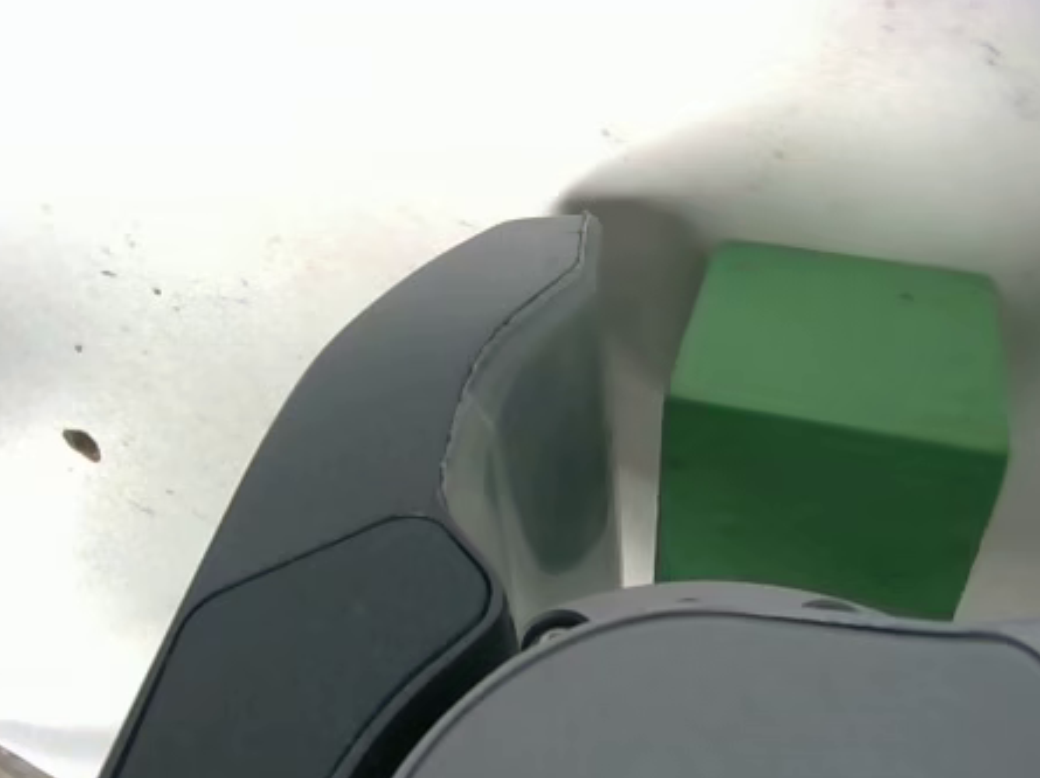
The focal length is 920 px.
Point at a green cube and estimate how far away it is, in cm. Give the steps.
Location: (837, 391)
Edges: (668, 404), (1005, 454)
Size in the image = sqrt((1005 - 668)**2 + (454 - 404)**2) = 341 px
Physical size ~ 3.9 cm
Depth = focal length * physical size / size in the image = 920 * 3.9 / 341 = 10.5 cm
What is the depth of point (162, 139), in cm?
16.0
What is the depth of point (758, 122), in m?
0.129
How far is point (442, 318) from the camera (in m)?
0.097
